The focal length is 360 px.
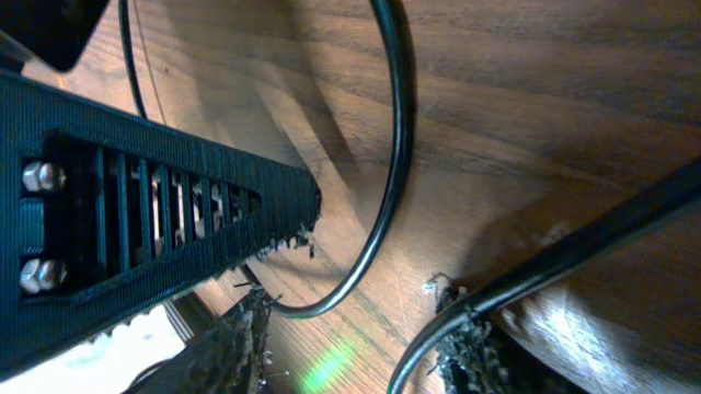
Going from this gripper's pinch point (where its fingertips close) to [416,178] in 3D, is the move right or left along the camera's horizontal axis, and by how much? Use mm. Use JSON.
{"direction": "right", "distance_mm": 18}

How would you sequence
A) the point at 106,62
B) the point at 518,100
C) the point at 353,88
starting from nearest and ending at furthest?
the point at 518,100 → the point at 353,88 → the point at 106,62

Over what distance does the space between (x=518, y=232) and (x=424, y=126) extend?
32 mm

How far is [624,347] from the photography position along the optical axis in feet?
0.218

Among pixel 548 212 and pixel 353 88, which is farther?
pixel 353 88

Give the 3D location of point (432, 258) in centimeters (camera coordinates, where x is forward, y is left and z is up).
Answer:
(9.7, -2.3, -1.7)

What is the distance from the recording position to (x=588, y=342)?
0.234 feet

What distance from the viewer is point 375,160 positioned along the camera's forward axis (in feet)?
0.331

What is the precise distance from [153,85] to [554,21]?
243 mm

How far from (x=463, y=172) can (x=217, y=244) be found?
0.061 meters

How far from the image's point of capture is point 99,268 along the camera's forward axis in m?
0.079

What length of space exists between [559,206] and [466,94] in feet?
0.095

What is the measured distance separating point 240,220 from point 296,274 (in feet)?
0.258

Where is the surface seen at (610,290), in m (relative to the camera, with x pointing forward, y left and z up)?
(0.065, -0.049, -0.018)

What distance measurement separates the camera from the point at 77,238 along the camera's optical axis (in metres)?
0.077

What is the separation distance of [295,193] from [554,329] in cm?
6.9

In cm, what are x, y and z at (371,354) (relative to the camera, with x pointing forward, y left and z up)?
(13.5, -0.9, -6.0)

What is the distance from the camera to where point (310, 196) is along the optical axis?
10.1cm

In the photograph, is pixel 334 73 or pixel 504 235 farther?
pixel 334 73

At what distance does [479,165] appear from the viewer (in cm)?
7.8

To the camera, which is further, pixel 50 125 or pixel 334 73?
pixel 334 73

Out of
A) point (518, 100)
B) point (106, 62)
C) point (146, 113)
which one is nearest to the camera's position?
point (518, 100)

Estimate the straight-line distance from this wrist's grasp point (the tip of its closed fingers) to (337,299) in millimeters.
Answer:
36

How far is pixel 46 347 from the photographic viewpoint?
0.070 m

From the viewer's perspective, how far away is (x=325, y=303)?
13.7cm

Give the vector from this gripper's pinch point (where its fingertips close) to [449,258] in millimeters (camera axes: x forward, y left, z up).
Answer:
(-3, -27, 18)

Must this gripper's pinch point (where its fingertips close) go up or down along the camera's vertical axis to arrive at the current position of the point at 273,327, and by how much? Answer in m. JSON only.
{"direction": "down", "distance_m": 0.043}
